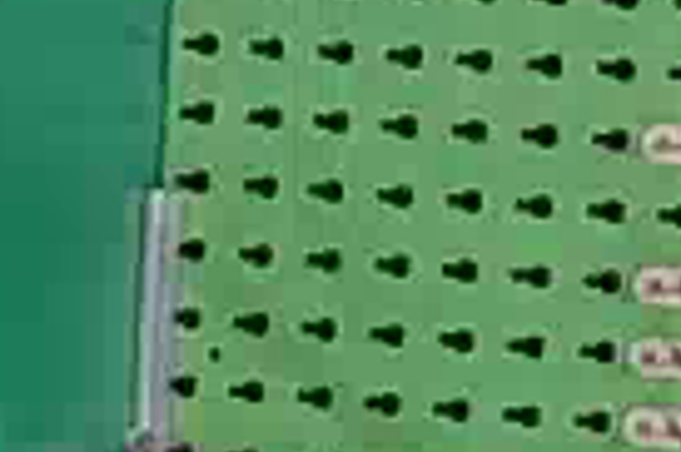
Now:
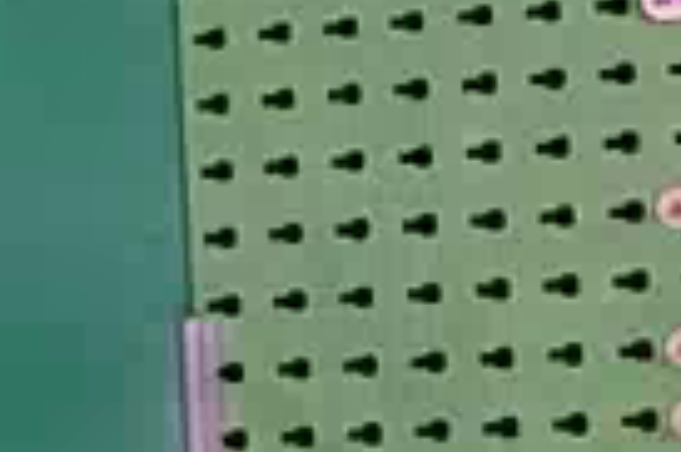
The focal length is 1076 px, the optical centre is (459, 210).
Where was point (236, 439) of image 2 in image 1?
[188, 318]
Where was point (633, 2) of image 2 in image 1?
out of view
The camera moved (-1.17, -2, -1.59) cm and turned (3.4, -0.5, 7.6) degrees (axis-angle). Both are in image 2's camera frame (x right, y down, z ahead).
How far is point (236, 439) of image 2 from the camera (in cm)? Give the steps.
Same point in image 1: (188, 318)
Lens distortion: small
Corrected for the turn = (188, 318) rotated by (-3.4, 0.5, -7.6) degrees = (217, 417)
Shift in y = 417 - 439 = -22 px
Pixels from centre = 417 - 210 = 207 px
Depth = (focal length * move down - pixels from centre * move ahead) / shift = (1076 * (-2) - 207 * (-1.59)) / (-22) = (-2152 - (-329.13)) / (-22) = -1822.87 / (-22) = 82.9 cm
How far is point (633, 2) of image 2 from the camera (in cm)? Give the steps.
Same point in image 1: out of view, so can't triangulate
Depth by eye ≈ 82.0 cm
